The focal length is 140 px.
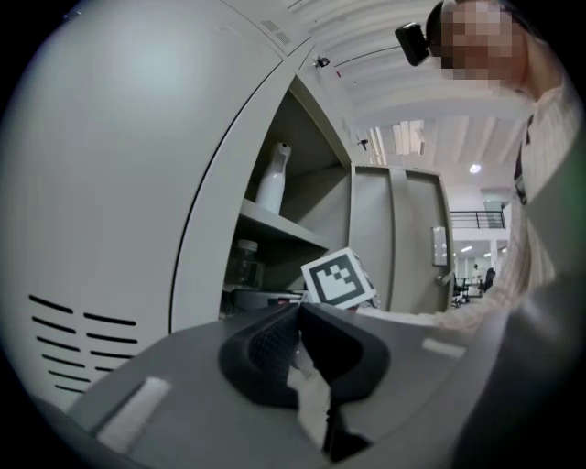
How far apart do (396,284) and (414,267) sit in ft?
0.171

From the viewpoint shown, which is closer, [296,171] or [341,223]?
[341,223]

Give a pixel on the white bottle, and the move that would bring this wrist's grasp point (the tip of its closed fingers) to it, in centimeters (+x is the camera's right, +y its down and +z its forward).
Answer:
(273, 178), offset (-5.2, -16.8, 15.6)

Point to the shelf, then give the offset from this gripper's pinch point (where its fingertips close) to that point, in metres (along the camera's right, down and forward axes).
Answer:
(285, 226), offset (-0.023, -0.066, 0.098)

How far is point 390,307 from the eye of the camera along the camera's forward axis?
0.744 feet

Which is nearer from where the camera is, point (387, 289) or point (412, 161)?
point (387, 289)

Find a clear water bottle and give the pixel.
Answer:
[243,267]

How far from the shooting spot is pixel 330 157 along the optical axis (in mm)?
331

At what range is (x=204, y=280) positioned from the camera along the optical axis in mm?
71

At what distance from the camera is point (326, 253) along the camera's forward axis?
1.062 ft

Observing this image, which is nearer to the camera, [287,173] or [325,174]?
[325,174]

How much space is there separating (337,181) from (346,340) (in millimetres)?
369

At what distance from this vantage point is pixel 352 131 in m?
0.372

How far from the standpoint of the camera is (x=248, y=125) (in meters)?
0.092

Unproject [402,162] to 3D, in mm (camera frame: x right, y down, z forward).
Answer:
(3515, -2368, 3546)

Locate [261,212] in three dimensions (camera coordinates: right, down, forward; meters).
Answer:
(-0.043, -0.029, 0.172)

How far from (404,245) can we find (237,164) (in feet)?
1.048

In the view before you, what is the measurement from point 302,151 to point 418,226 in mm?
338

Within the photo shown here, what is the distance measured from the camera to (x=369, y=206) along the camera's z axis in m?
0.298

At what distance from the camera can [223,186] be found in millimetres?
81
